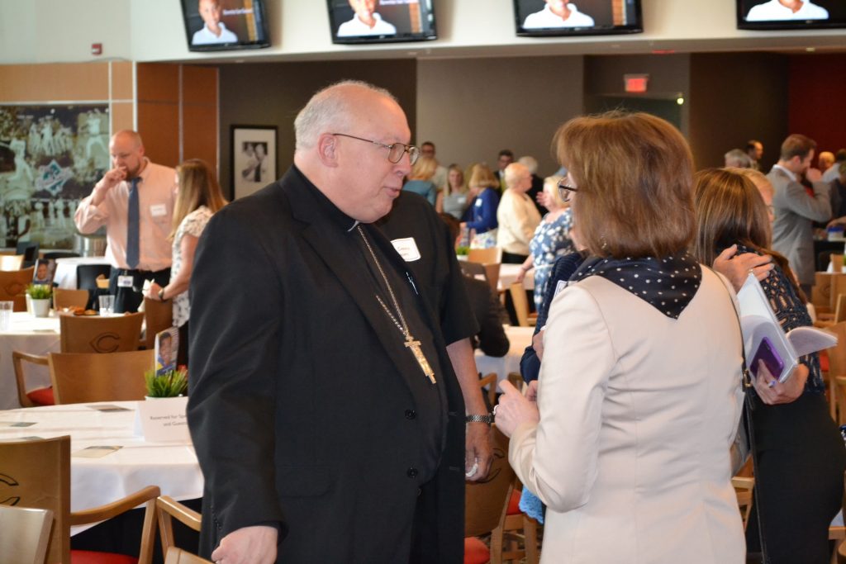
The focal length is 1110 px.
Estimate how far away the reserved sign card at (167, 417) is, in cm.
345.5
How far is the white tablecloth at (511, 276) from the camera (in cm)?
910.2
